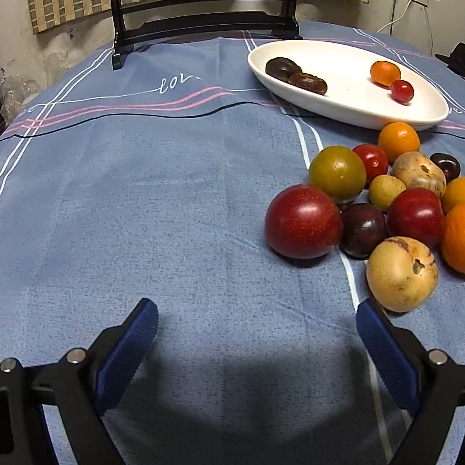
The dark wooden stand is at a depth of 42.3 centimeters.
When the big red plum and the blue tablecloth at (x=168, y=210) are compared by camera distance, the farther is the blue tablecloth.
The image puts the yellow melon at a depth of 11.6 centimeters.
